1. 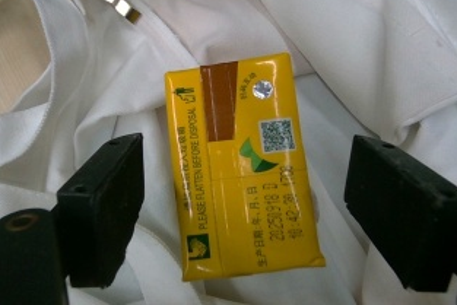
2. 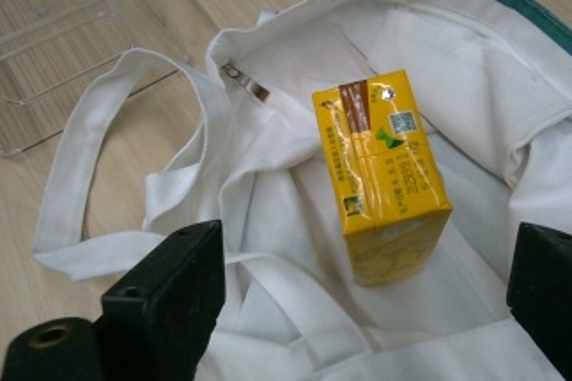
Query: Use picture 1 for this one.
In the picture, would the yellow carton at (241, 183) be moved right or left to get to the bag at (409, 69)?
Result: right
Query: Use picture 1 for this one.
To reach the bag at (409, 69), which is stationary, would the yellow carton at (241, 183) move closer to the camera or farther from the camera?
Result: farther
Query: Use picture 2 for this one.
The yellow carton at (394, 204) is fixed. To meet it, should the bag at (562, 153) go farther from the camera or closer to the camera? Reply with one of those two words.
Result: closer
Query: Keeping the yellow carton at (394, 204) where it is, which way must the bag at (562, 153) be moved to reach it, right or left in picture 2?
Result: left
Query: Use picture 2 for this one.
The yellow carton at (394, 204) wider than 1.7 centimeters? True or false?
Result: true
